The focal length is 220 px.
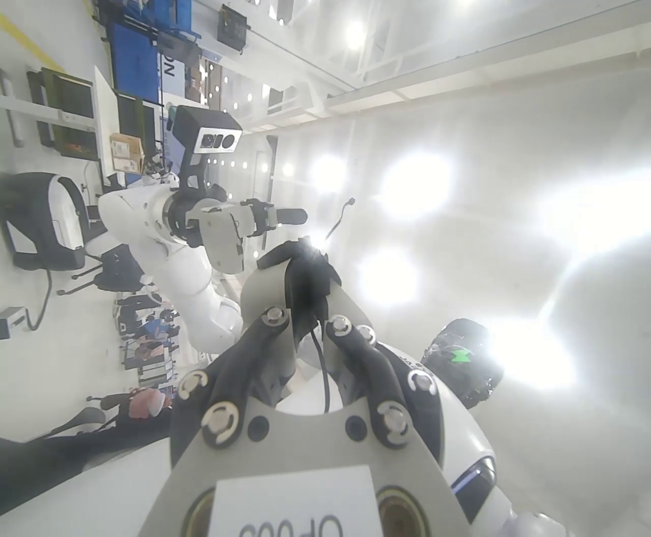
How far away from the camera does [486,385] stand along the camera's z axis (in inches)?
19.53

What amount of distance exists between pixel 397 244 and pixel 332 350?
4575 millimetres

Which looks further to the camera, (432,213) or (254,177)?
(254,177)

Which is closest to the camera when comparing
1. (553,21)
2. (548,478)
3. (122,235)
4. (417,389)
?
(417,389)

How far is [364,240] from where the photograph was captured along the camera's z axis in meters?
4.768

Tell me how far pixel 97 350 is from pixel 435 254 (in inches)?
202.40

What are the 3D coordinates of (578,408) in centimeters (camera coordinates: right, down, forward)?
(370.8, 197.3, 316.3)

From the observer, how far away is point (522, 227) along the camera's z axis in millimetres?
3331

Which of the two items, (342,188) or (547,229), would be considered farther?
(342,188)

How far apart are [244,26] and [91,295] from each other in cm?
503.3

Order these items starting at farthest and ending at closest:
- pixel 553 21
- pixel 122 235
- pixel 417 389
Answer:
1. pixel 553 21
2. pixel 122 235
3. pixel 417 389

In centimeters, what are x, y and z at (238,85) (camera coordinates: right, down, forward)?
(-186.7, -456.3, 569.8)

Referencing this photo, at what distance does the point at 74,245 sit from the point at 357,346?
7.511 feet

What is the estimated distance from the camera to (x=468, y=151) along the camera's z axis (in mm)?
3609

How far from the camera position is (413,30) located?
3.891 meters

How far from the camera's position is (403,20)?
3.962 meters

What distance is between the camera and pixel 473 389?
1.610 feet

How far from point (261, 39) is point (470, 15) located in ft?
11.393

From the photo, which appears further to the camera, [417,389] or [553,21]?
[553,21]

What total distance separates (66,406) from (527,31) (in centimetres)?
672.2

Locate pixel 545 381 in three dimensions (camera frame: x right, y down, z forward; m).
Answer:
(3.457, 1.704, 3.363)

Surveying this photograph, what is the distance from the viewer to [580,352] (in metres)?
3.148

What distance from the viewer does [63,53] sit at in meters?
2.369
